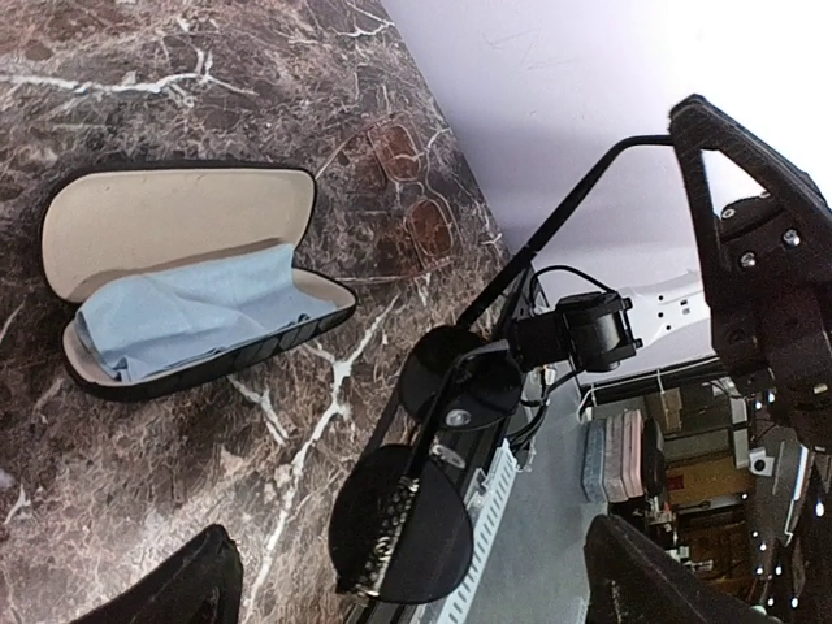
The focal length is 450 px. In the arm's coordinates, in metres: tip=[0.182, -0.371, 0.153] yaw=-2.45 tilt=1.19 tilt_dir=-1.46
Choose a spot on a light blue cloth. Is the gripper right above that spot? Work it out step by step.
Light blue cloth: pixel (148, 324)
Spot straight below the gripper: (166, 521)
Error right in the image ≈ -0.033 m
Error up in the image ≈ 0.078 m
Image right, in the arm's axes = (cos(yaw), sin(yaw)) = (cos(-2.45), sin(-2.45)) = (-0.770, -0.638)
Image up, in the arm's axes = (-sin(yaw), cos(yaw)) = (0.638, -0.770)
Move = error right · image right + error up · image up = -0.033 · (-0.770, -0.638) + 0.078 · (0.638, -0.770) = (0.075, -0.039) m
Goal = tip + move = (0.182, -0.371) + (0.075, -0.039) = (0.257, -0.410) m
Length of the move = √(0.075² + (-0.039)²) = 0.085 m
Lined up (within 0.02 m)? 0.085 ≥ 0.02, so no
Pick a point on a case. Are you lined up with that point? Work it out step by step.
Case: pixel (117, 221)
Spot straight below the gripper: (166, 521)
Error right in the image ≈ -0.061 m
Error up in the image ≈ 0.114 m
Image right, in the arm's axes = (cos(yaw), sin(yaw)) = (cos(-2.45), sin(-2.45)) = (-0.770, -0.638)
Image up, in the arm's axes = (-sin(yaw), cos(yaw)) = (0.638, -0.770)
Move = error right · image right + error up · image up = -0.061 · (-0.770, -0.638) + 0.114 · (0.638, -0.770) = (0.120, -0.049) m
Goal = tip + move = (0.182, -0.371) + (0.120, -0.049) = (0.302, -0.420) m
Length of the move = √(0.120² + (-0.049)²) = 0.130 m
Lined up (within 0.02 m)? 0.130 ≥ 0.02, so no
